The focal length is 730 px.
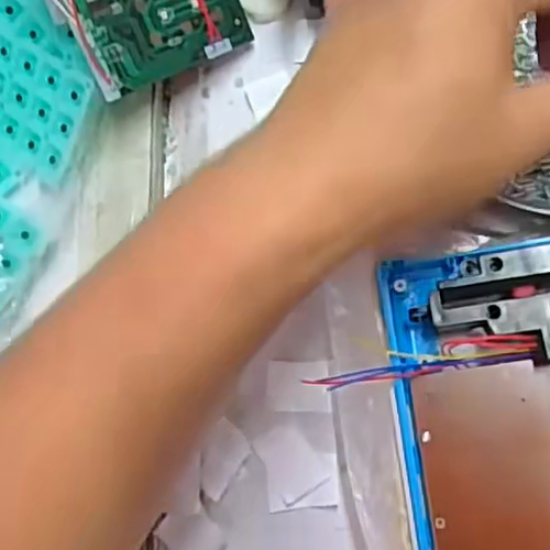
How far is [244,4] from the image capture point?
0.327 meters

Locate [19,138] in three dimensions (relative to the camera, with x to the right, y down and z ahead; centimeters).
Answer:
(-11.2, -6.0, 32.7)

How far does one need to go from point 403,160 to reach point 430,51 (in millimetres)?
29

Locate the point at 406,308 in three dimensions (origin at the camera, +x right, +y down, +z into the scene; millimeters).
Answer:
(48, 12, 261)

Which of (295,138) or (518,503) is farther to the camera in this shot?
(518,503)

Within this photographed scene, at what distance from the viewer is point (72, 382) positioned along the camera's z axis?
18.7 centimetres

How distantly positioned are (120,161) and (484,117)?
0.602 ft

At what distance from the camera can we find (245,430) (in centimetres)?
30.3

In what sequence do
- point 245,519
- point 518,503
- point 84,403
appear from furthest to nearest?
point 245,519, point 518,503, point 84,403

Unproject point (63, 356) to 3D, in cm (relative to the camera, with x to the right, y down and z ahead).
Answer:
(-5.4, 2.1, 19.1)

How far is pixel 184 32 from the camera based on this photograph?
12.26 inches

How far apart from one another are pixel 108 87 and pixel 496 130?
16.9cm

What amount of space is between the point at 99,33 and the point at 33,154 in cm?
6.5

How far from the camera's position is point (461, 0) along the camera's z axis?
186 millimetres

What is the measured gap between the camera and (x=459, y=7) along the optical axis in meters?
0.186

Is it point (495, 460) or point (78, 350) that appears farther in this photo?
point (495, 460)

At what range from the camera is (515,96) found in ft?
0.648

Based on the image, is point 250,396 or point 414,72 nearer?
point 414,72

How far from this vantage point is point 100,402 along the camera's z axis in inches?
7.30

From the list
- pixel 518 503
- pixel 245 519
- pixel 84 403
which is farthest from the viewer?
pixel 245 519

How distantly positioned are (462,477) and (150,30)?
8.46 inches

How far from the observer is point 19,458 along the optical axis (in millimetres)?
187
